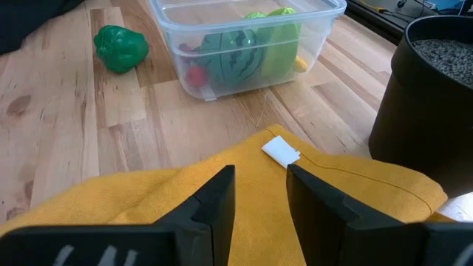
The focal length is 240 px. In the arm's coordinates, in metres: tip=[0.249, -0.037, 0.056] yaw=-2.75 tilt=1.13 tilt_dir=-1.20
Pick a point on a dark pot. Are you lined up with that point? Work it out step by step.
Dark pot: at (421, 137)
Going straight down, the gripper lands at: (252, 232)
Gap right in the picture ≈ 0.107 m
Gap up in the picture ≈ 0.044 m
Picture right, in the arm's axes = (cos(yaw), sin(yaw)) = (cos(-2.75), sin(-2.75)) = (-0.924, -0.382)
Picture up, in the arm's axes = (-sin(yaw), cos(yaw)) = (0.382, -0.924)
Move = gap right * picture right + gap up * picture up = 0.107 * (-0.924, -0.382) + 0.044 * (0.382, -0.924) = (-0.082, -0.082) m
Target = tip + move = (0.249, -0.037) + (-0.082, -0.082) = (0.167, -0.119) m
Distance to move = sqrt((-0.082)^2 + (-0.082)^2) = 0.116 m
Lined up (within 0.02 m)? 0.116 >= 0.02, so no
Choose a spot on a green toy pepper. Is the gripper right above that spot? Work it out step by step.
Green toy pepper: at (122, 45)
Going straight down, the gripper lands at: (252, 232)
Gap right in the picture ≈ -0.130 m
Gap up in the picture ≈ 0.175 m
Picture right, in the arm's axes = (cos(yaw), sin(yaw)) = (cos(-2.75), sin(-2.75)) = (-0.924, -0.382)
Picture up, in the arm's axes = (-sin(yaw), cos(yaw)) = (0.382, -0.924)
Move = gap right * picture right + gap up * picture up = -0.130 * (-0.924, -0.382) + 0.175 * (0.382, -0.924) = (0.187, -0.112) m
Target = tip + move = (0.249, -0.037) + (0.187, -0.112) = (0.436, -0.149) m
Distance to move = sqrt(0.187^2 + (-0.112)^2) = 0.218 m
Lined up (within 0.02 m)? 0.218 >= 0.02, so no
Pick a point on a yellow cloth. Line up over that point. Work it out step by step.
Yellow cloth: at (126, 198)
Going straight down, the gripper lands at: (252, 232)
Gap right in the picture ≈ -0.079 m
Gap up in the picture ≈ 0.013 m
Picture right, in the arm's axes = (cos(yaw), sin(yaw)) = (cos(-2.75), sin(-2.75)) = (-0.924, -0.382)
Picture up, in the arm's axes = (-sin(yaw), cos(yaw)) = (0.382, -0.924)
Move = gap right * picture right + gap up * picture up = -0.079 * (-0.924, -0.382) + 0.013 * (0.382, -0.924) = (0.078, 0.018) m
Target = tip + move = (0.249, -0.037) + (0.078, 0.018) = (0.327, -0.019) m
Distance to move = sqrt(0.078^2 + 0.018^2) = 0.080 m
Lined up already (within 0.02 m)? 0.080 >= 0.02, so no
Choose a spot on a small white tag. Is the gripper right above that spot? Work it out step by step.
Small white tag: at (276, 148)
Going straight down, the gripper lands at: (252, 232)
Gap right in the picture ≈ 0.020 m
Gap up in the picture ≈ 0.062 m
Picture right, in the arm's axes = (cos(yaw), sin(yaw)) = (cos(-2.75), sin(-2.75)) = (-0.924, -0.382)
Picture up, in the arm's axes = (-sin(yaw), cos(yaw)) = (0.382, -0.924)
Move = gap right * picture right + gap up * picture up = 0.020 * (-0.924, -0.382) + 0.062 * (0.382, -0.924) = (0.005, -0.065) m
Target = tip + move = (0.249, -0.037) + (0.005, -0.065) = (0.254, -0.102) m
Distance to move = sqrt(0.005^2 + (-0.065)^2) = 0.065 m
Lined up (within 0.02 m)? 0.065 >= 0.02, so no
